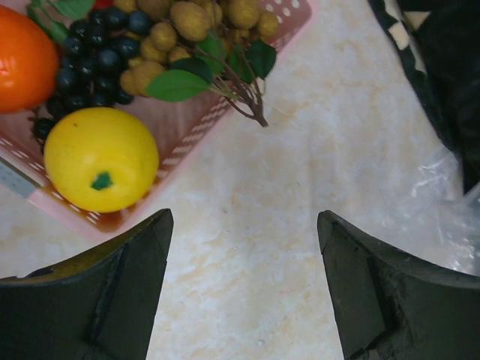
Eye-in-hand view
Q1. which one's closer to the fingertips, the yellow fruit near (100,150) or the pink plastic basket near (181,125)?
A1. the yellow fruit

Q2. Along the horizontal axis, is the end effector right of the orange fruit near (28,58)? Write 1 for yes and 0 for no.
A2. 1

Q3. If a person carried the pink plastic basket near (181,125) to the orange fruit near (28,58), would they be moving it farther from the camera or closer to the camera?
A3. closer

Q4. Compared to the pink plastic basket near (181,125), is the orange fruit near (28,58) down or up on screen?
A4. up

